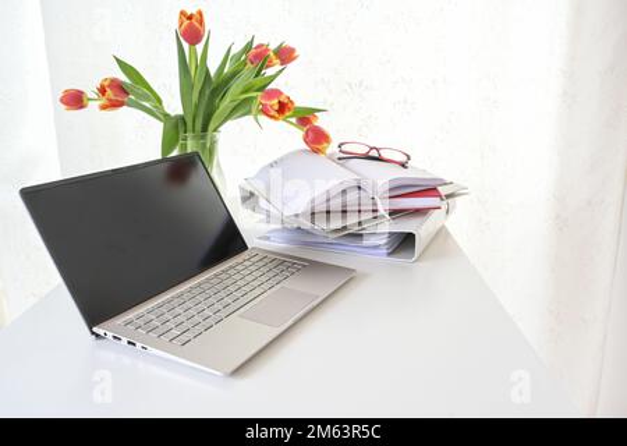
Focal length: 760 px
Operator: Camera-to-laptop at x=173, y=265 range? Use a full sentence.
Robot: From where the picture was taken, the laptop at x=173, y=265 is about 1.02 m away.
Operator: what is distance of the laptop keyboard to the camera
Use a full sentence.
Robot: Relative to the camera, the laptop keyboard sits at a depth of 0.97 m.
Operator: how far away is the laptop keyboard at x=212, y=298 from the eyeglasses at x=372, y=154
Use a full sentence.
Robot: In the real scene, the eyeglasses at x=372, y=154 and the laptop keyboard at x=212, y=298 are separated by 0.48 m, point to point.
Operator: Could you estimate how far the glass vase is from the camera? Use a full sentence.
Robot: In camera coordinates, the glass vase has a depth of 1.22 m.
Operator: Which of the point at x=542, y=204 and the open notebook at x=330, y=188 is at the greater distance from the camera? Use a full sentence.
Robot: Between the point at x=542, y=204 and the open notebook at x=330, y=188, the object deeper in the scene is the point at x=542, y=204.
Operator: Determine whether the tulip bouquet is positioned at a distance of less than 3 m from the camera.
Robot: Yep
